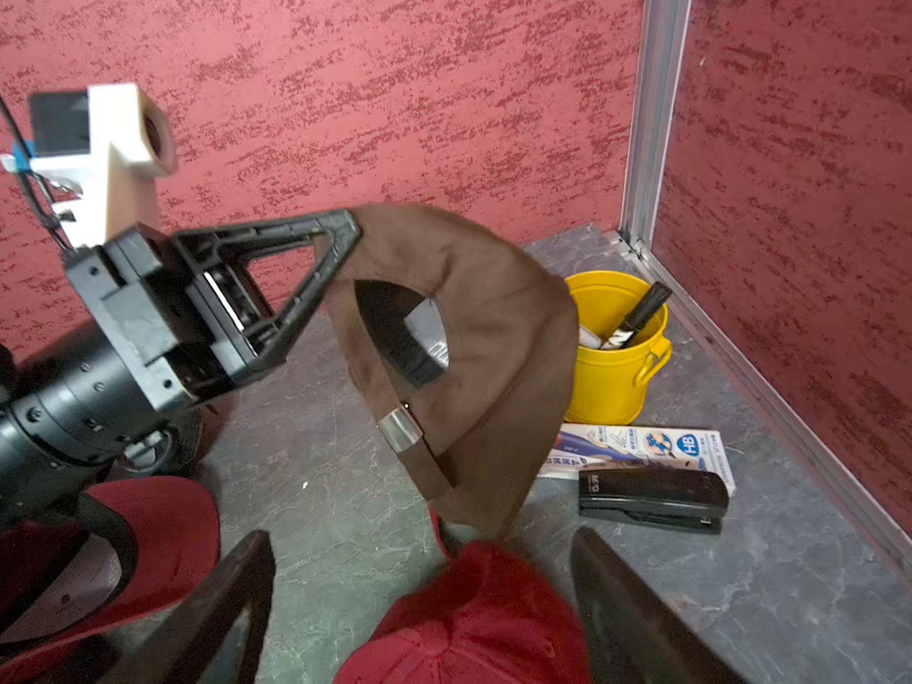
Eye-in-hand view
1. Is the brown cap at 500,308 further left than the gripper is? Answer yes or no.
no
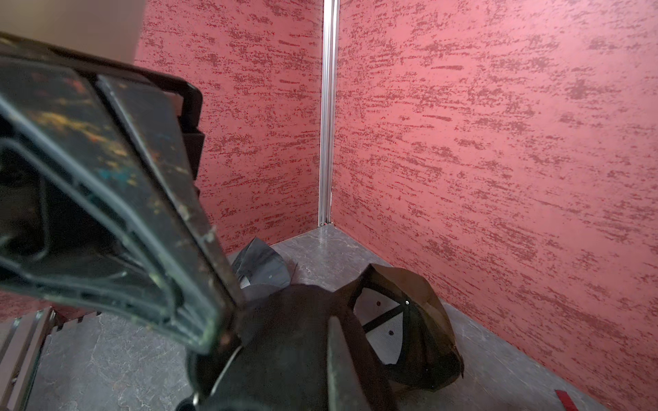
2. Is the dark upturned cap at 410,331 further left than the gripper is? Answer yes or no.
no
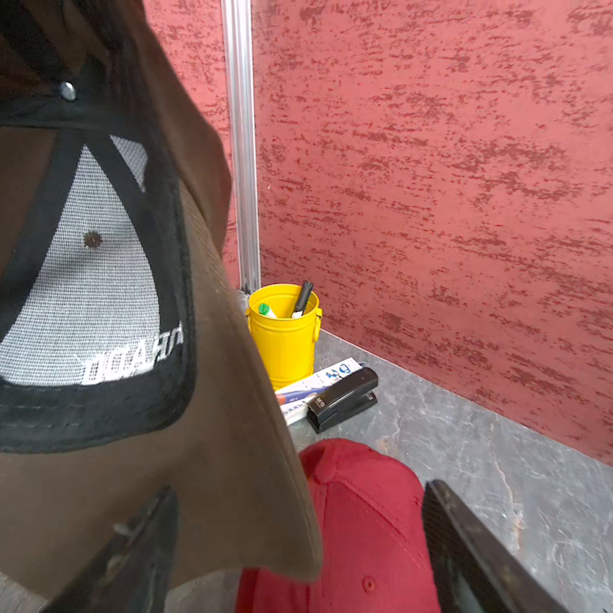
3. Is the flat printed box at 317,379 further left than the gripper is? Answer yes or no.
no
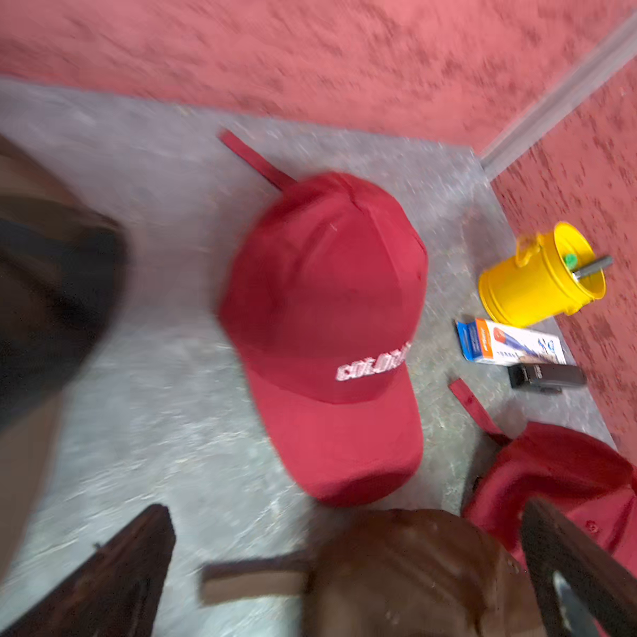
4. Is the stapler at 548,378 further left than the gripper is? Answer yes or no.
no
